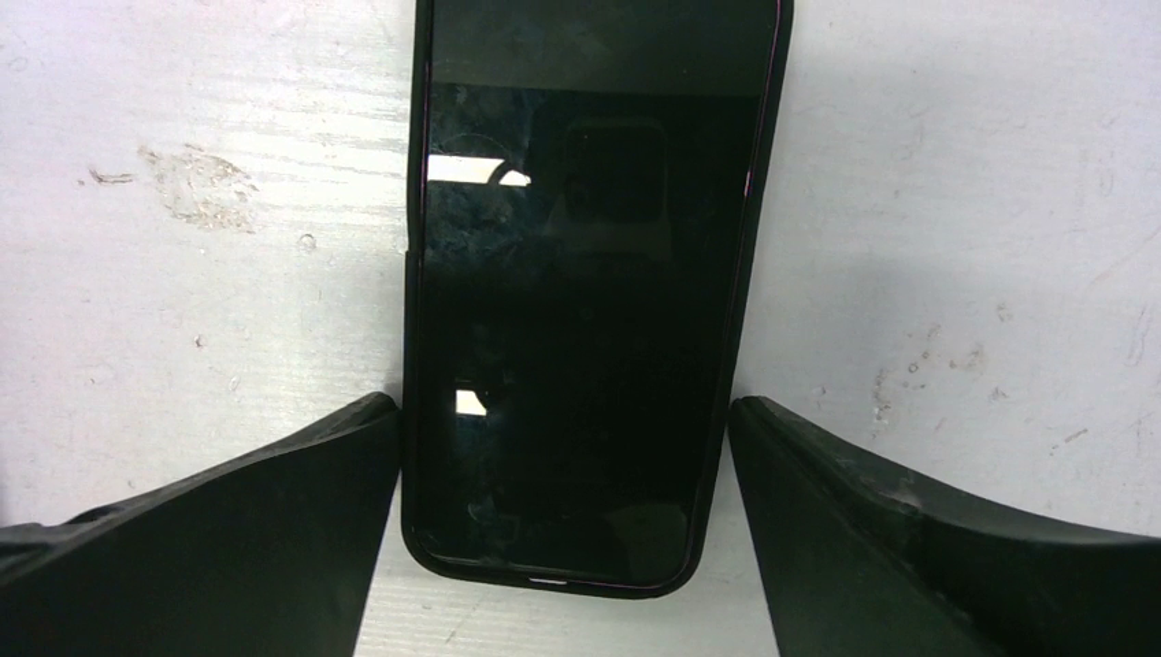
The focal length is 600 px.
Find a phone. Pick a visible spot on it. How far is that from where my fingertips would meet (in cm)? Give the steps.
Where the fingertips would meet: at (564, 400), depth ≈ 14.9 cm
Phone: at (575, 342), depth ≈ 13.6 cm
Forward = object depth − fingertip depth = 13.6 − 14.9 = -1.3 cm
Right of the fingertips ≈ 0.3 cm
Down from the fingertips ≈ -1.5 cm
Total distance = √(forward² + right² + down²) = √((-1.3)² + 0.3² + (-1.5)²) = 2.0 cm
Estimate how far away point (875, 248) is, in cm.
14.0
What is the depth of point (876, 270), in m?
0.141
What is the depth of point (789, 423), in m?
0.115
